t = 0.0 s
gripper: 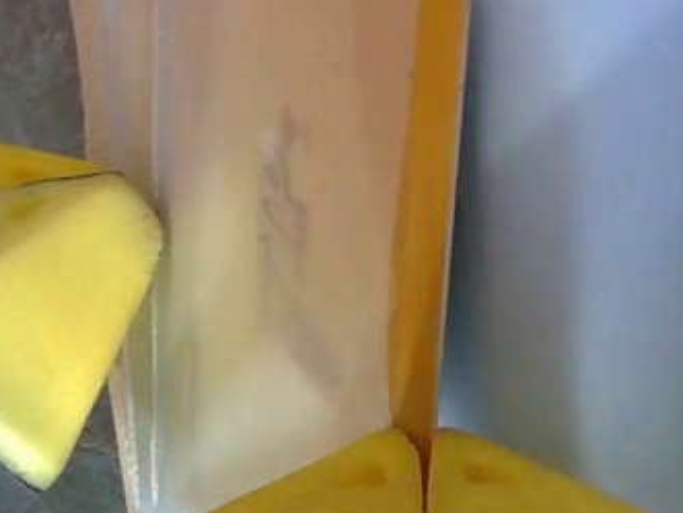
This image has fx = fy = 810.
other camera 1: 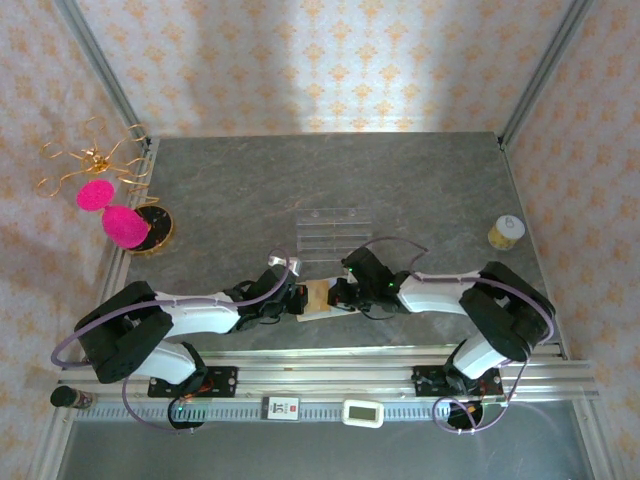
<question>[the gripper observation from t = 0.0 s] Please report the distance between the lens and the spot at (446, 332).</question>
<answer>Around 3.9 inches</answer>
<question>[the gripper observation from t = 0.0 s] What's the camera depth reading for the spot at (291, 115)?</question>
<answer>Around 4.0 inches</answer>
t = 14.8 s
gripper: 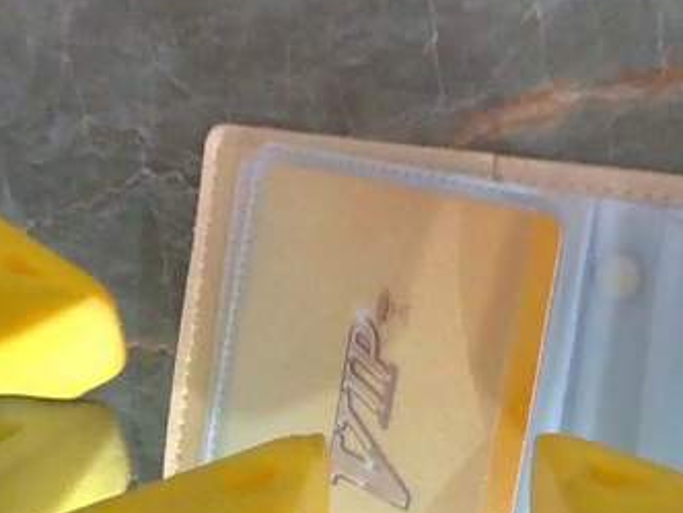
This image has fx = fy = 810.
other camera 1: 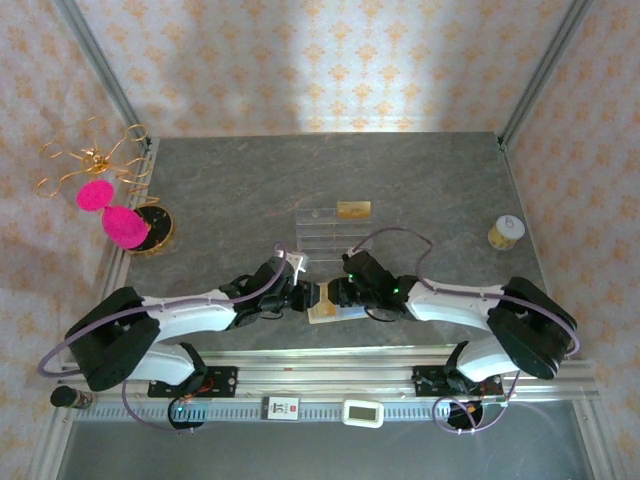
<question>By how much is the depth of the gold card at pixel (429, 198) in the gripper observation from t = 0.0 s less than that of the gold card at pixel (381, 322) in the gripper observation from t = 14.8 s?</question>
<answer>2.0 inches</answer>
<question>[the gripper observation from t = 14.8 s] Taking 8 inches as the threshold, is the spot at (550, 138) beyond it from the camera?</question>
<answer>No</answer>
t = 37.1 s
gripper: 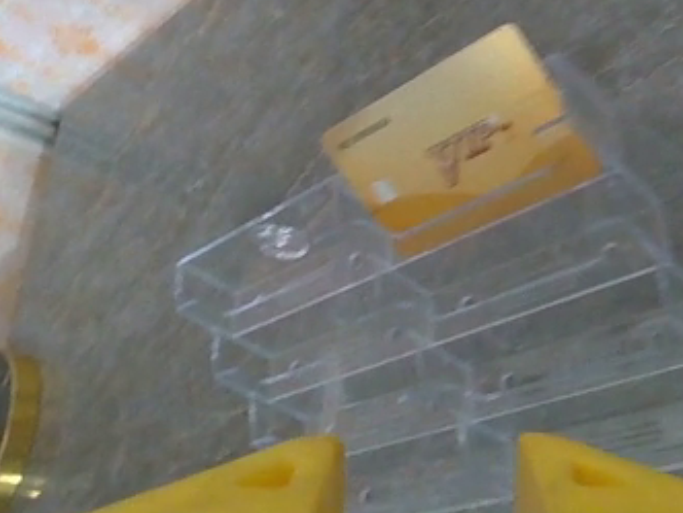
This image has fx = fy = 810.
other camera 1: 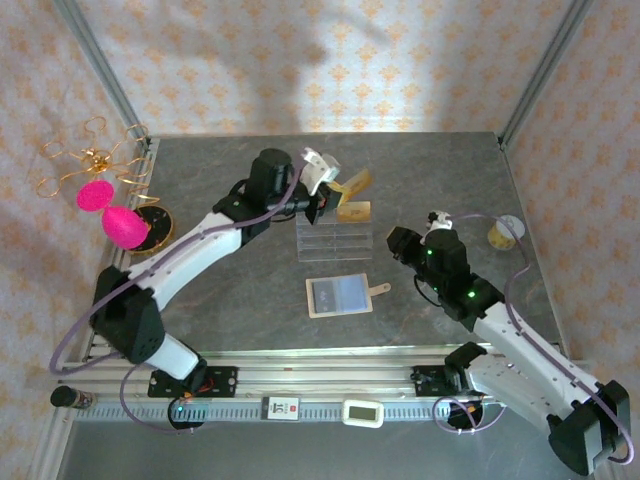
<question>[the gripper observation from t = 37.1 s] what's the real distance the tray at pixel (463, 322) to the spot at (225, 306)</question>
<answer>Around 4.5 inches</answer>
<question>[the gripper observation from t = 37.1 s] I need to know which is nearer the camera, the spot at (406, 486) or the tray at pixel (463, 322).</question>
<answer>The tray at pixel (463, 322)</answer>
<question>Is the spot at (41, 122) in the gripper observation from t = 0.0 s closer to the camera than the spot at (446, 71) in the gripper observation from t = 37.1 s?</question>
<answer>Yes</answer>
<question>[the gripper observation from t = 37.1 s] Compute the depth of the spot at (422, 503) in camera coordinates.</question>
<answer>Around 13.7 inches</answer>
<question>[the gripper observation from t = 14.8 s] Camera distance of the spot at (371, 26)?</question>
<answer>Around 5.6 inches</answer>
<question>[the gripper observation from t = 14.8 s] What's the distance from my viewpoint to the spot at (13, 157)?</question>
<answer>Around 8.0 inches</answer>
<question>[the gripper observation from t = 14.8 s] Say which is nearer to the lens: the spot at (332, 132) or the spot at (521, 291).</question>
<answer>The spot at (521, 291)</answer>
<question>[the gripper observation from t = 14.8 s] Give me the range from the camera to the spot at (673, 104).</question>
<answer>Around 4.5 inches</answer>
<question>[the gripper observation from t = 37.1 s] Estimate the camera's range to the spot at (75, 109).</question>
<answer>Around 33.7 inches</answer>
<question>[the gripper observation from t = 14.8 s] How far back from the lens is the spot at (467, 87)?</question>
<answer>Around 5.2 inches</answer>
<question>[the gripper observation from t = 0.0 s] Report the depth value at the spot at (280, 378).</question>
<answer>Around 4.7 inches</answer>
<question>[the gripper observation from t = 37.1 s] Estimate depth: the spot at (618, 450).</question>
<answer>Around 11.2 inches</answer>
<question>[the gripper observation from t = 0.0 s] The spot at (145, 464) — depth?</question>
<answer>Around 6.1 inches</answer>
